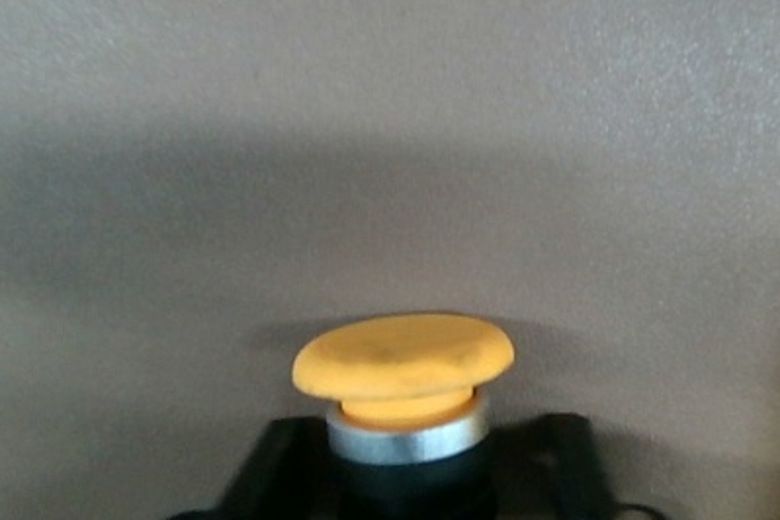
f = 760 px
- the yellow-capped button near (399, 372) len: 0.036 m
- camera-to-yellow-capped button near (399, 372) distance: 0.120 m
